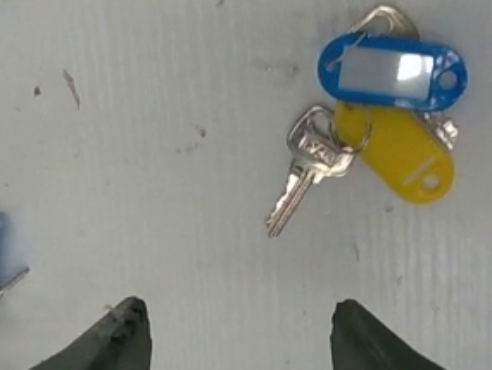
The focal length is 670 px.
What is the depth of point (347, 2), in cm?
22.2
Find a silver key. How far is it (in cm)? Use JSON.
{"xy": [320, 158], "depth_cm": 24.1}
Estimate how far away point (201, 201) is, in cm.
26.3
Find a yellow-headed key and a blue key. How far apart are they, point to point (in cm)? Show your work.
Yellow-headed key: at (404, 154), depth ≈ 22.9 cm
Blue key: at (380, 71), depth ≈ 22.1 cm
Difference across the image ≈ 2.8 cm
Depth difference = 22.9 − 22.1 = 0.8 cm
Distance = √(difference across the image² + depth difference²) = √(2.8² + 0.8²) = 2.9 cm
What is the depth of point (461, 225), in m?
0.234
